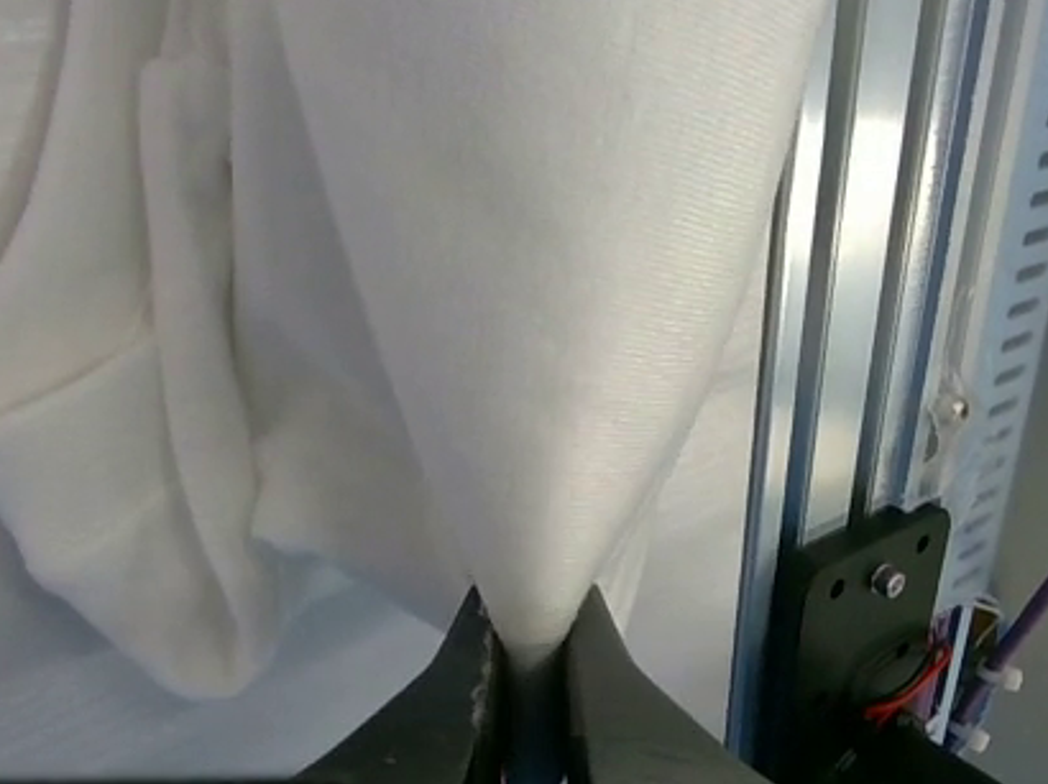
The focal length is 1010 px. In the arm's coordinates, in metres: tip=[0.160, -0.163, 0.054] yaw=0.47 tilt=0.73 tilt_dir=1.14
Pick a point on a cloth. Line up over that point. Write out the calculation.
Cloth: at (407, 248)
Where the gripper would land: (465, 554)
Gap right in the image ≈ -0.018 m
Gap up in the image ≈ 0.056 m
Image right, in the arm's axes = (cos(yaw), sin(yaw)) = (cos(0.47), sin(0.47)) = (0.892, 0.453)
Image up, in the arm's axes = (-sin(yaw), cos(yaw)) = (-0.453, 0.892)
Move = gap right × image right + gap up × image up = -0.018 × (0.892, 0.453) + 0.056 × (-0.453, 0.892) = (-0.041, 0.042) m
Target = tip + move = (0.160, -0.163) + (-0.041, 0.042) = (0.119, -0.121) m
Length of the move = √((-0.041)² + 0.042²) = 0.059 m
Lined up before the move (within 0.02 m)? 0.059 ≥ 0.02, so no
